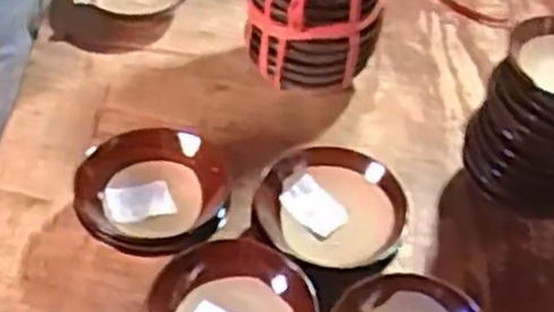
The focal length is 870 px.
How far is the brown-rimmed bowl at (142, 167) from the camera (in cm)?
94.5
